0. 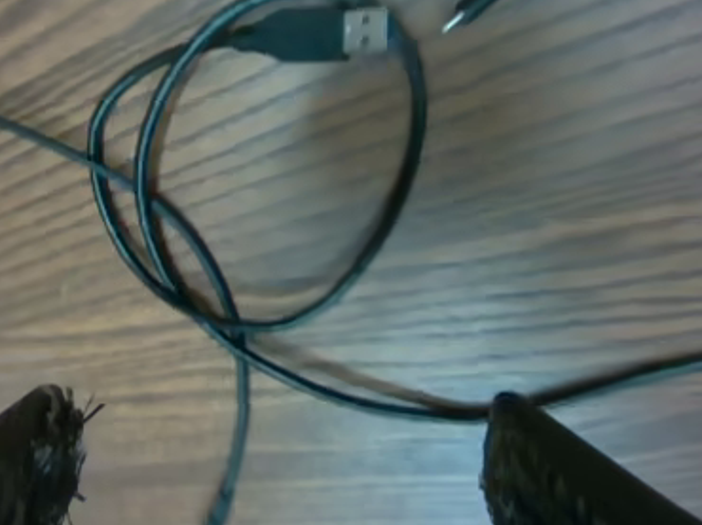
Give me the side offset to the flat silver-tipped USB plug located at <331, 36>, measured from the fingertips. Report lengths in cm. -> right: 1.2
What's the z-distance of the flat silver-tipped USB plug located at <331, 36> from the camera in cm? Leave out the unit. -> 19.1
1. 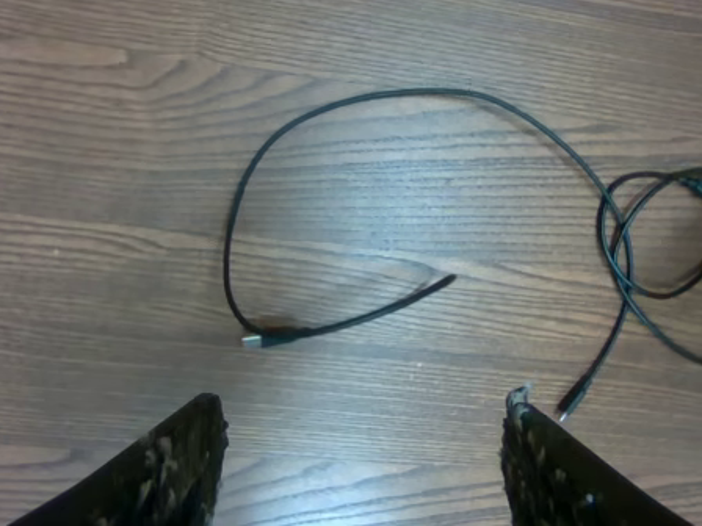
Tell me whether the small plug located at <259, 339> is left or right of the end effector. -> left
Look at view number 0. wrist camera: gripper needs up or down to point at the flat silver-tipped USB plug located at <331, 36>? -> up
